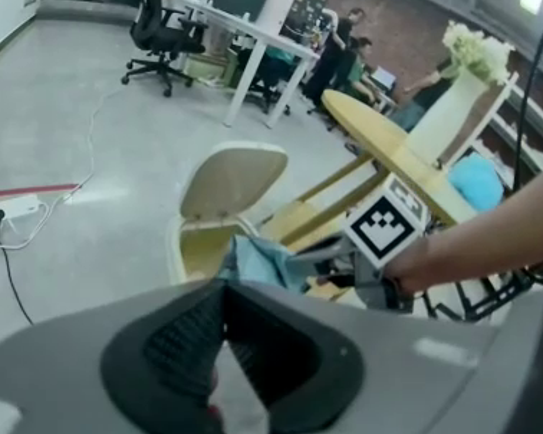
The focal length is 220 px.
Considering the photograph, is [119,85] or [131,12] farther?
[131,12]

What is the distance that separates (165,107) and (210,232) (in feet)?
4.325

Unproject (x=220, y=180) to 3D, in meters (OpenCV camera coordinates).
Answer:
(-0.087, -0.062, 0.360)

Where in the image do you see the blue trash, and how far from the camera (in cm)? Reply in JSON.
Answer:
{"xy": [262, 257], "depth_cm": 36.5}

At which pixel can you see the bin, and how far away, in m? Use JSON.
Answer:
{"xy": [216, 193], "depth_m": 0.395}

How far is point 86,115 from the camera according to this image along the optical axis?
878mm

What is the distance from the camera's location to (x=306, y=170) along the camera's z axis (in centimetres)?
174.2

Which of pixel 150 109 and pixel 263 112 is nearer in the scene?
pixel 150 109

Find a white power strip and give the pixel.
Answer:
[12,211]

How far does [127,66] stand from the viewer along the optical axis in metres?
1.375

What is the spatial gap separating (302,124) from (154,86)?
168.1 cm

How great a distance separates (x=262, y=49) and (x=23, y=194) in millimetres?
1535

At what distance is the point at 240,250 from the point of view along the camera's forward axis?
0.336 meters

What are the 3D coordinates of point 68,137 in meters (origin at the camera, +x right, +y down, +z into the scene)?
(-1.032, -0.369, 0.746)

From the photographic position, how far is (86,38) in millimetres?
1384

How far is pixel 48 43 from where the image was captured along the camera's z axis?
99.4 cm

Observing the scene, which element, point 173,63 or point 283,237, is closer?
point 283,237

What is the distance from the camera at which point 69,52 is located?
1.093m

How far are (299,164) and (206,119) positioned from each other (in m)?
0.828

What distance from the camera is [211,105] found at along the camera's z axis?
1.661 meters
